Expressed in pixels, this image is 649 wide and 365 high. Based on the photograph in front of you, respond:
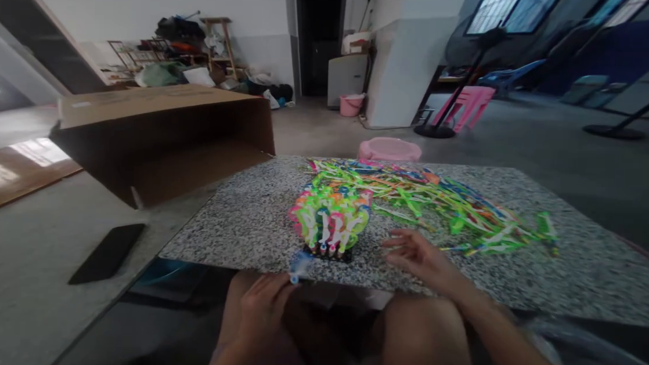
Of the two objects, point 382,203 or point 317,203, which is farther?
point 382,203

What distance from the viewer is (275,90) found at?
2951 mm

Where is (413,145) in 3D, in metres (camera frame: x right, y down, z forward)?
(0.501, -0.282, 1.089)

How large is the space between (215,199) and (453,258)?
2.276 ft

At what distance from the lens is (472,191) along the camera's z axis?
2.132 ft

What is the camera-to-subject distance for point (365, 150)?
105.5cm

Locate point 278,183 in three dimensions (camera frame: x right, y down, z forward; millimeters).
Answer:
(-174, 3, 669)

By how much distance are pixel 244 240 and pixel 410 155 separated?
3.108 ft

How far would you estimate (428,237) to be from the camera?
1.684 feet

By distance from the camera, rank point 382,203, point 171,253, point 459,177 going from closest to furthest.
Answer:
point 171,253 < point 382,203 < point 459,177

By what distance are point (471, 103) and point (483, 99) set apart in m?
0.096

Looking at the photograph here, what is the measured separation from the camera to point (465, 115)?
2.255 meters

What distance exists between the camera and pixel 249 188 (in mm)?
639

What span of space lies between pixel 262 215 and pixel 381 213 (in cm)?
35.5

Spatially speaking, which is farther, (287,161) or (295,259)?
(287,161)

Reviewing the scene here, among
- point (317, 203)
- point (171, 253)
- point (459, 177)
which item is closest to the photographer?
point (317, 203)

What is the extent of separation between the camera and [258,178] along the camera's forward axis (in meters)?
0.689

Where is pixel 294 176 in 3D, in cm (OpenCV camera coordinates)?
(-12.0, -3.2, 70.7)

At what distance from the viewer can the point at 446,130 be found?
94.61 inches

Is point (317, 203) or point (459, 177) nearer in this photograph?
point (317, 203)

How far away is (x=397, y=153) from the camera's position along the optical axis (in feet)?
3.384

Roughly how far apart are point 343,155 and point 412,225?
1.284 metres

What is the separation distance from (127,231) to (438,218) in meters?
0.876
